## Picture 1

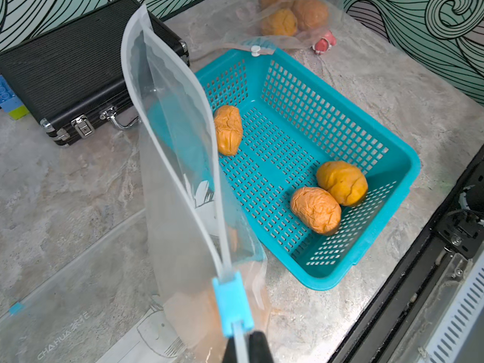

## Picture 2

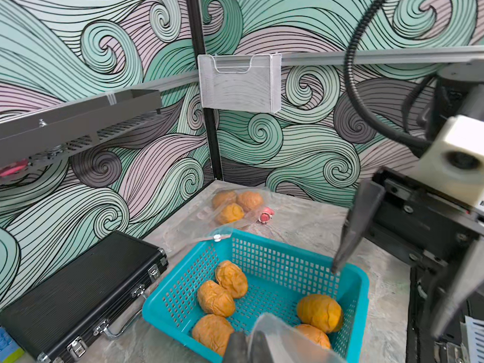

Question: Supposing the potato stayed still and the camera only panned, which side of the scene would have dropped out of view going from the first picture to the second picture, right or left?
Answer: left

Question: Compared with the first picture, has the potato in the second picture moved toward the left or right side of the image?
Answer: left

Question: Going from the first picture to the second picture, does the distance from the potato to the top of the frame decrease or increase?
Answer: increase

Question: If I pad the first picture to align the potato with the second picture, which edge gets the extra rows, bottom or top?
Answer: top

